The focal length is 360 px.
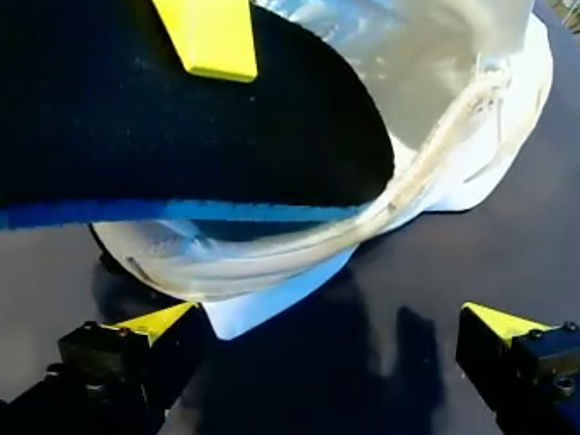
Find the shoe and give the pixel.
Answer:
(471, 82)

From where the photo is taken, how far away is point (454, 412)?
0.516 feet

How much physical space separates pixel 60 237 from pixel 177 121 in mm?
190

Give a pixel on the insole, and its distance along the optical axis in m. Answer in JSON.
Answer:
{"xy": [48, 97], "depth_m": 0.046}

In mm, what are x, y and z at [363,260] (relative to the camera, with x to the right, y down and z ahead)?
(38, 23, 188)

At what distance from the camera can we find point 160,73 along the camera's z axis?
0.208 ft

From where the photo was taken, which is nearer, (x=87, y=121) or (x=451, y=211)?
(x=87, y=121)

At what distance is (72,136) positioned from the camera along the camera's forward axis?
47mm

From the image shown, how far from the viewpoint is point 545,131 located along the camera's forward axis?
0.211 meters

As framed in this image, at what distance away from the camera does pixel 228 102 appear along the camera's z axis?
2.81 inches

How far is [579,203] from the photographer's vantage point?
191mm

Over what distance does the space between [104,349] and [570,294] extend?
238mm

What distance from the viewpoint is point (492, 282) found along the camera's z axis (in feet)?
0.589

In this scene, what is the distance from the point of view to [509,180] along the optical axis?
0.654 ft

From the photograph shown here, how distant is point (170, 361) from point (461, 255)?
161 millimetres

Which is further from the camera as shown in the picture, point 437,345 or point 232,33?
point 437,345

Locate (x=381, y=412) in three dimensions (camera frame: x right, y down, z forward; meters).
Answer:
(0.043, 0.101, 0.161)

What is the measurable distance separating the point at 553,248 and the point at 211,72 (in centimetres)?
22.0

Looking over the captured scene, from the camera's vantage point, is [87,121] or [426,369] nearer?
[87,121]
